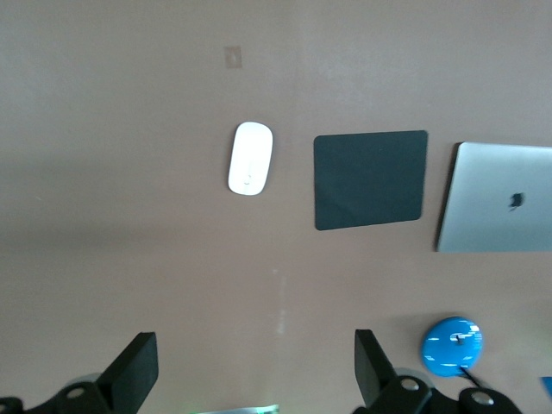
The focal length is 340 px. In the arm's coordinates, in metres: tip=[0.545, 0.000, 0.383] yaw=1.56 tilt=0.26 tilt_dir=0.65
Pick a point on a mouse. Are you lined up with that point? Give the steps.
Mouse: pixel (252, 150)
Spot straight below the gripper: (232, 182)
Gap right in the image ~ 0.033 m
Gap up in the image ~ 0.048 m
Image right, in the arm's axes = (cos(yaw), sin(yaw)) = (cos(1.56), sin(1.56)) = (0.011, 1.000)
Image up, in the arm's axes = (-sin(yaw), cos(yaw)) = (-1.000, 0.011)
Move = gap right * image right + gap up * image up = 0.033 * (0.011, 1.000) + 0.048 * (-1.000, 0.011) = (-0.048, 0.034) m
Target = tip + move = (0.545, 0.000) + (-0.048, 0.034) = (0.497, 0.034) m
Length of the move = sqrt((-0.048)**2 + 0.034**2) = 0.059 m
Lined up (within 0.02 m)? 0.059 >= 0.02, so no
